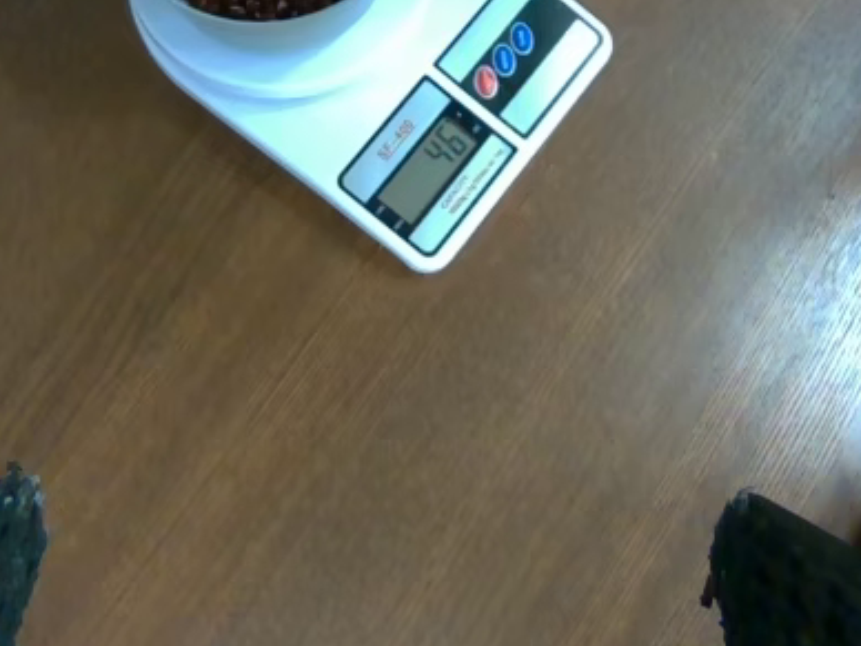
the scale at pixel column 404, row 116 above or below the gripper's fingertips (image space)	Above
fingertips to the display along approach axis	0.25 m
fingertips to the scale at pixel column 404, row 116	0.26 m
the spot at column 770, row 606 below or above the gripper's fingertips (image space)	Below
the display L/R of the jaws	Right
